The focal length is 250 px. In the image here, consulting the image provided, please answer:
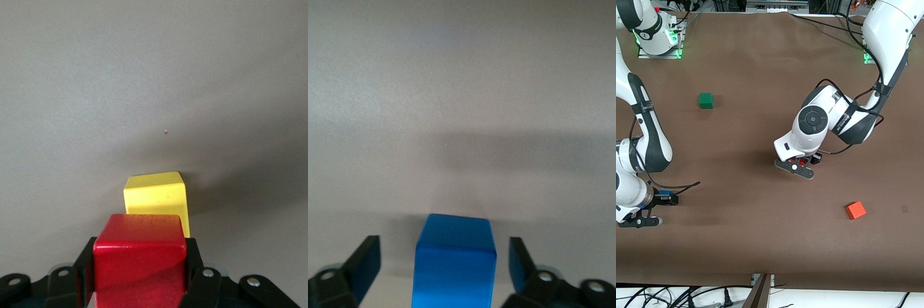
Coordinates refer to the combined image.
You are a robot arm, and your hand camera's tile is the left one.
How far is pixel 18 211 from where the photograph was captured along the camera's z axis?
0.25 metres

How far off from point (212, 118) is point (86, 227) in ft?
0.54

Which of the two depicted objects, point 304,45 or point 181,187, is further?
point 304,45

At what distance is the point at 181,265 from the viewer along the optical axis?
0.13m

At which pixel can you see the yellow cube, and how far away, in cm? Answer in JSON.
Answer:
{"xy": [156, 199], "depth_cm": 19.8}

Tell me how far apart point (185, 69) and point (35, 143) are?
0.523 ft

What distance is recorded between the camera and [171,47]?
0.23 m

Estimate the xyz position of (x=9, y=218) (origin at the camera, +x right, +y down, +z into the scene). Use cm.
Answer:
(-14.6, 6.5, 25.1)

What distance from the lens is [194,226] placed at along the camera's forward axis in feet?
0.83

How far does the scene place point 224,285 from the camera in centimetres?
11.0

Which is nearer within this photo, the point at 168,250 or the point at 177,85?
the point at 168,250

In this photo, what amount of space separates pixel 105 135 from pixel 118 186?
5.2 cm

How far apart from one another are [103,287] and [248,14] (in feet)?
0.82

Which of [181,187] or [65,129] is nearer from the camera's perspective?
[181,187]

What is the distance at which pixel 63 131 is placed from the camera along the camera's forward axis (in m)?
0.24

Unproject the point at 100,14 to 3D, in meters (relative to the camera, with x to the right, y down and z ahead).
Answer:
(-0.049, -0.126, 0.225)

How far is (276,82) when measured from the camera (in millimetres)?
235

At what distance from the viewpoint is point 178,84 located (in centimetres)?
23.4

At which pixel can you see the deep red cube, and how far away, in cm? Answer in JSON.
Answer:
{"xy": [140, 253], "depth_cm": 13.3}
